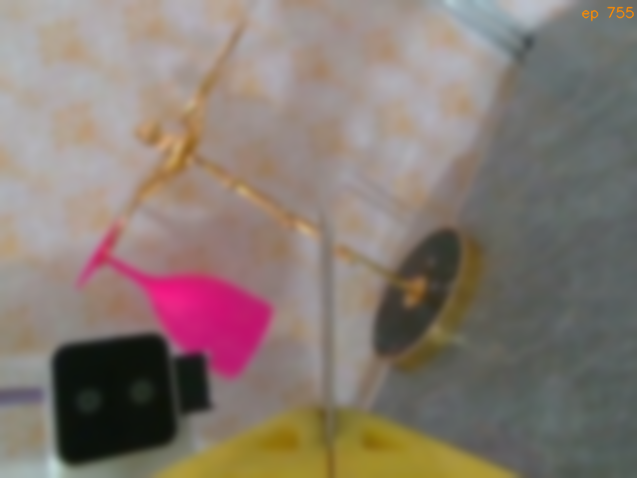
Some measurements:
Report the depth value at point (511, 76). about 83.0 cm
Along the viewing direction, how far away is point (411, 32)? about 81.4 cm
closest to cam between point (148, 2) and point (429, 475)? point (429, 475)
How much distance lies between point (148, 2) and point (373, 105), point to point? about 29.0 cm
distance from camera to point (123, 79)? about 70.0 cm
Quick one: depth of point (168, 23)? about 71.9 cm
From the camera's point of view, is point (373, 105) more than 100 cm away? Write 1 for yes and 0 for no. 0
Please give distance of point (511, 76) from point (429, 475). about 83.2 cm
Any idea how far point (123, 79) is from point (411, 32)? about 36.4 cm
